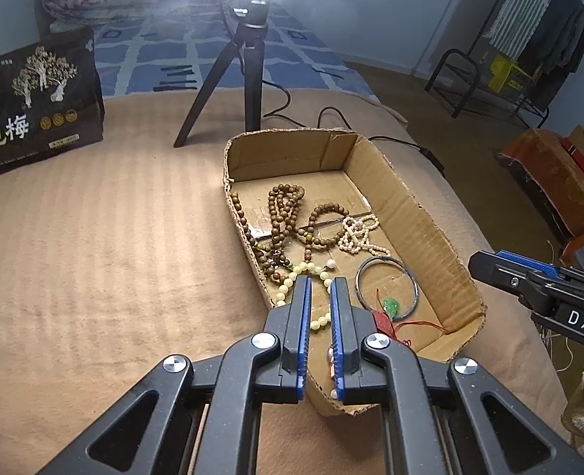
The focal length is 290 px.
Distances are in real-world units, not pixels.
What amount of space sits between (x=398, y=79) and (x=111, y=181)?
1.822 meters

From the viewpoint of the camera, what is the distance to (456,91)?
172.6cm

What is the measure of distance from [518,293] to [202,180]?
12.01 inches

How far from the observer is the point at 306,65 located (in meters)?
0.579

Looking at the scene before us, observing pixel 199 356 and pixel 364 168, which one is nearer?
pixel 199 356

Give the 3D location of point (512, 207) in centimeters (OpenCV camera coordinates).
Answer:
(101.9, -11.7, 103.7)

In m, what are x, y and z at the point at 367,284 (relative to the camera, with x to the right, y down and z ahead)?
(0.071, 0.046, 0.267)

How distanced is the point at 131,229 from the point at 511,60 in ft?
7.277

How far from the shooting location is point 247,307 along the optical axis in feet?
0.773

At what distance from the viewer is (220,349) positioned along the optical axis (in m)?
0.210

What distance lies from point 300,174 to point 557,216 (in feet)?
4.935

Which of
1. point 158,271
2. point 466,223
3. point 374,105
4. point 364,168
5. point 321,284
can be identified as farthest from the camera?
point 374,105

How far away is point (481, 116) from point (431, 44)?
0.645m

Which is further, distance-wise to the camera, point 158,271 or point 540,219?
point 540,219

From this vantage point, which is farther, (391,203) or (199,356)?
(391,203)

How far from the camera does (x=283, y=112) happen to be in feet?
1.348

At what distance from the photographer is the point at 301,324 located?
3.52 inches

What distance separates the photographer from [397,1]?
1193 mm

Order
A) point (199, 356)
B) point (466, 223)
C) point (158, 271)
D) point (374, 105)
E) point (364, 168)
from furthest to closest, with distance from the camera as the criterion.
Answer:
point (374, 105)
point (466, 223)
point (364, 168)
point (158, 271)
point (199, 356)

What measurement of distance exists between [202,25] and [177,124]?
0.554m

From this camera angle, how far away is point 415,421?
49 mm

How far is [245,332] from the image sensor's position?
223mm

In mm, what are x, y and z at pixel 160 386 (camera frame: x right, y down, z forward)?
(-34, 39, 61)
